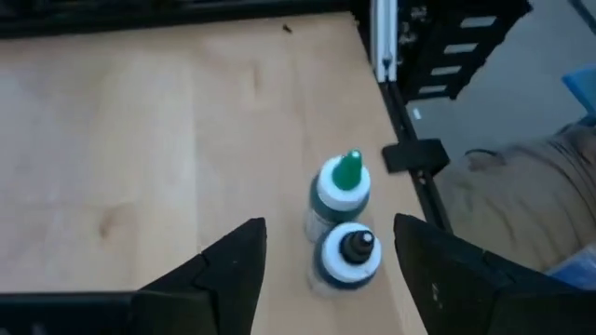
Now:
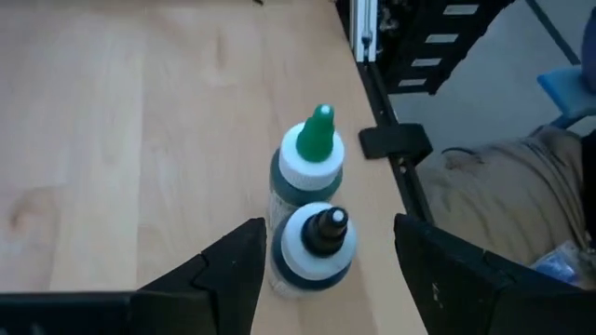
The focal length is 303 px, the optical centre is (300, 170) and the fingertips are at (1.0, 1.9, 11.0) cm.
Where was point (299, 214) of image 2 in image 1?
[336, 231]
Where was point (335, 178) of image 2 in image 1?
[363, 200]
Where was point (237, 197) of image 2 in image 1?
[277, 210]
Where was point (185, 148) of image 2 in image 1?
[231, 168]
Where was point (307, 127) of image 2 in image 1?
[342, 164]
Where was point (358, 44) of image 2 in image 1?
[379, 65]
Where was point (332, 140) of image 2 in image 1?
[361, 174]
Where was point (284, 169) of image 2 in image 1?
[322, 195]
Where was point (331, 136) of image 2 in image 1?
[359, 171]
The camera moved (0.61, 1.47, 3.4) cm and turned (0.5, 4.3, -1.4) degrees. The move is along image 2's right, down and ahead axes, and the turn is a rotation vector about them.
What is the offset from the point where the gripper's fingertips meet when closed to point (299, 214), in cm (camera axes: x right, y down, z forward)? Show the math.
Match in image 1: (336, 231)
Lens distortion: small
Corrected for the turn = (336, 231) rotated by (-0.5, -4.3, 1.4) degrees = (312, 234)
Parallax in y = 234 - 214 = 20 px
Pixels from centre = 234 - 170 = 64 px
Depth = (focal length · move down - pixels from centre · move ahead) / parallax = (303 · 1.47 - 64 · 3.4) / 20 = (445.41 - 217.6) / 20 = 227.81 / 20 = 11.4 cm
Right of the camera = (x - centre x) · depth / focal length = (299 - 300) · 11.4 / 303 = 0.0 cm
Down from the camera = (y - centre y) · depth / focal length = (214 - 170) · 11.4 / 303 = 1.7 cm
Offset = (right, down, depth) - fingertips = (0.0, 1.7, 11.4) - (1.0, 1.9, 11.0) = (-1.0, -0.2, 0.4) cm
Between the fingers? yes
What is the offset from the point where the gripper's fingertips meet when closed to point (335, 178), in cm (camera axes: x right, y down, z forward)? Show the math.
Match in image 1: (363, 200)
Lens distortion: small
Corrected for the turn = (363, 200) rotated by (-0.5, -4.3, 1.4) degrees = (339, 204)
Parallax in y = 204 - 178 = 26 px
Pixels from centre = 204 - 170 = 34 px
Depth = (focal length · move down - pixels from centre · move ahead) / parallax = (303 · 1.47 - 34 · 3.4) / 26 = (445.41 - 115.6) / 26 = 329.81 / 26 = 12.7 cm
Right of the camera = (x - centre x) · depth / focal length = (335 - 300) · 12.7 / 303 = 1.5 cm
Down from the camera = (y - centre y) · depth / focal length = (178 - 170) · 12.7 / 303 = 0.3 cm
Offset = (right, down, depth) - fingertips = (1.5, 0.3, 12.7) - (1.0, 1.9, 11.0) = (0.5, -1.6, 1.7) cm
Between the fingers? no
